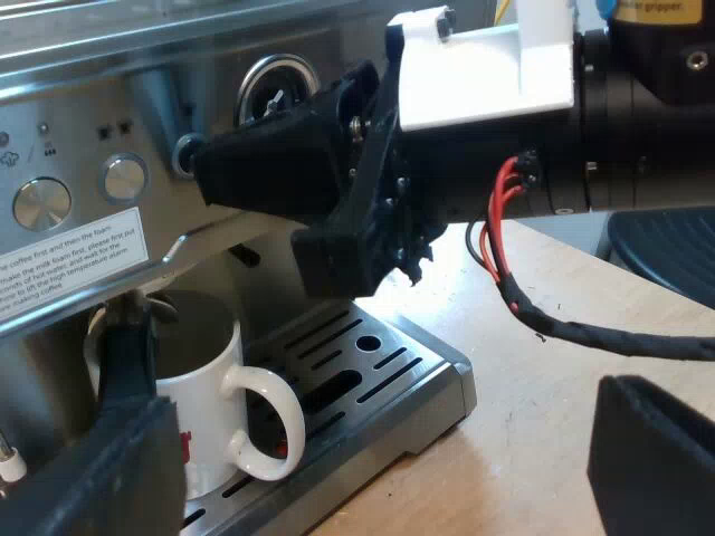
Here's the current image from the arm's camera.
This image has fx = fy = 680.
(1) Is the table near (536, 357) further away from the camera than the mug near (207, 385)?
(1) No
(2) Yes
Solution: 2
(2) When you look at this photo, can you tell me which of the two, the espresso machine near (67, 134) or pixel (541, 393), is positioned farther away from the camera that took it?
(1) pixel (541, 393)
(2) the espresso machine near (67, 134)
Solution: 1
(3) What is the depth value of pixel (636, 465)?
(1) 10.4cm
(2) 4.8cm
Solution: 1
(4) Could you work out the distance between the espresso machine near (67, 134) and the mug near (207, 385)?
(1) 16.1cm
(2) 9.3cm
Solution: 1
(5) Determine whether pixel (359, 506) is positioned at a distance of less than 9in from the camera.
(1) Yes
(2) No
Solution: 2
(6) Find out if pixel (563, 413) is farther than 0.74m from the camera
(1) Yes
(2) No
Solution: 2
